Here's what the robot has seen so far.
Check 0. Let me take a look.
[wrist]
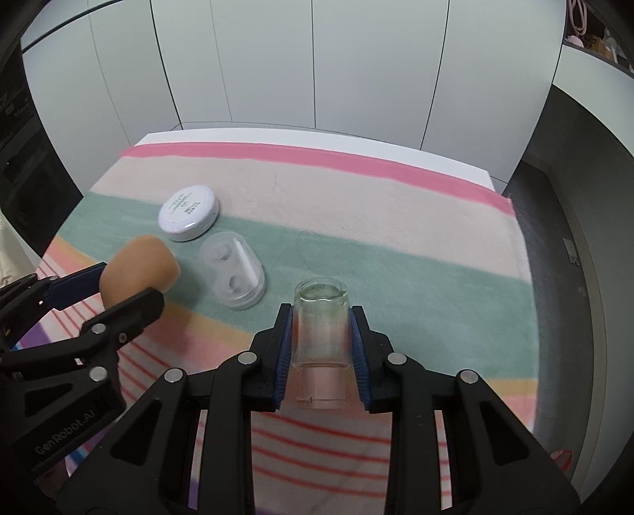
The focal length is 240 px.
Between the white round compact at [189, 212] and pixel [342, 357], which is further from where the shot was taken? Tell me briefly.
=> The white round compact at [189, 212].
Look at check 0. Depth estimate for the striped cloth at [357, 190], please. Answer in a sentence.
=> I'd estimate 21.2 cm.
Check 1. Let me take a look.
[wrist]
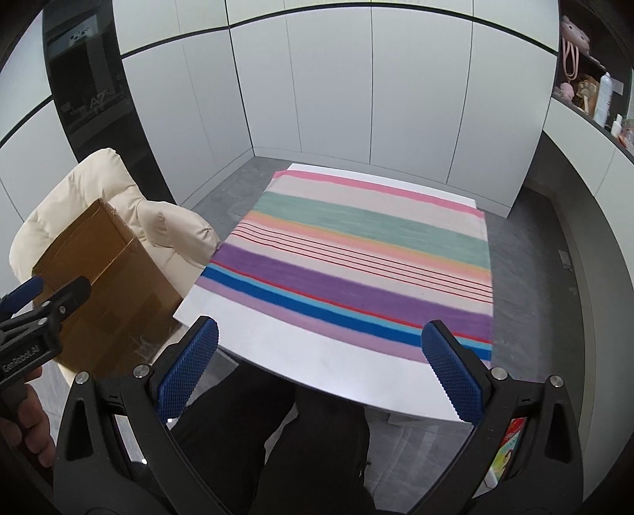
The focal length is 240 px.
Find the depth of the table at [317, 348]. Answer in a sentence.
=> The table at [317, 348] sits about 35.6 cm away.
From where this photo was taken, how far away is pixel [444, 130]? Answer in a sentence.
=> The camera is 101.8 cm from pixel [444, 130].
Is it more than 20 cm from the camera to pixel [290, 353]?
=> yes
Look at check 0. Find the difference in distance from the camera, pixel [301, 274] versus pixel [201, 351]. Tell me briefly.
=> by 3.2 cm
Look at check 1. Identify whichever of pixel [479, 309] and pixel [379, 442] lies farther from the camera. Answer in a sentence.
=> My answer is pixel [379, 442].
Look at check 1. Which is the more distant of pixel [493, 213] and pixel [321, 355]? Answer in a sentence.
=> The more distant is pixel [493, 213].
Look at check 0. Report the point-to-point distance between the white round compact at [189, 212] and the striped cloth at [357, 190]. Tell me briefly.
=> Roughly 14.6 cm.
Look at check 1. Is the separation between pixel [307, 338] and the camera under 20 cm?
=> no
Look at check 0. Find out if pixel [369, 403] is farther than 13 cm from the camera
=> no
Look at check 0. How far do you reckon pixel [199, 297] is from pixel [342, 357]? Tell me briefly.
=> 11.2 cm or so.
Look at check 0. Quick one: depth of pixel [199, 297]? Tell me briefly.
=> Looks like 15.6 cm.
